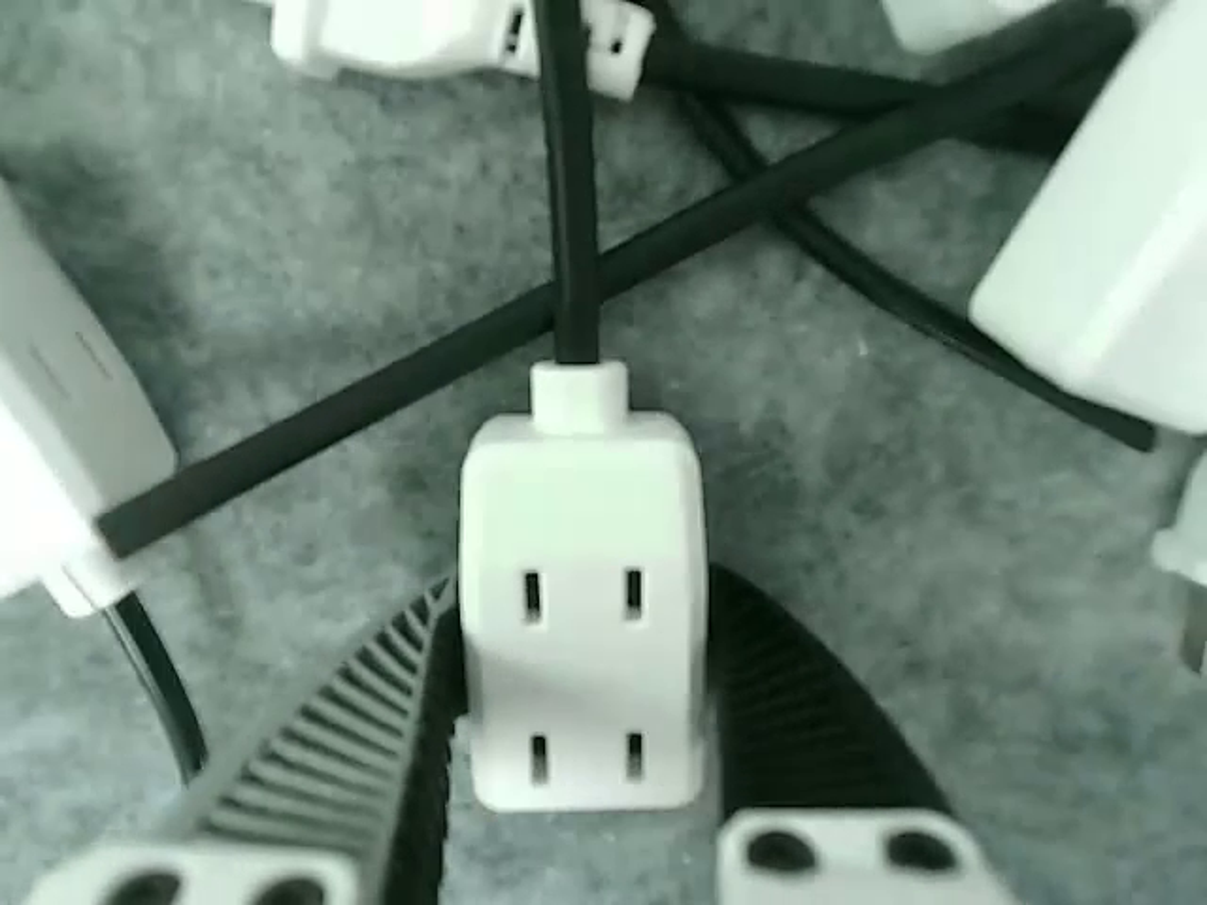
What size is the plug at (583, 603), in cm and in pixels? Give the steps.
Actual span ≈ 5.4 cm
Opposite edges: (583, 368), (583, 809)
Apparent span = 809 - 368 = 441 px
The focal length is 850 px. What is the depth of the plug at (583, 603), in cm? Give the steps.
Distance from the camera = focal length × actual span / apparent span = 850 × 5.4 / 441 = 10.4 cm
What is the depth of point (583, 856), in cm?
13.3
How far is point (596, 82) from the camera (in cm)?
9.6
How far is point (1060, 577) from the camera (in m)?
0.123
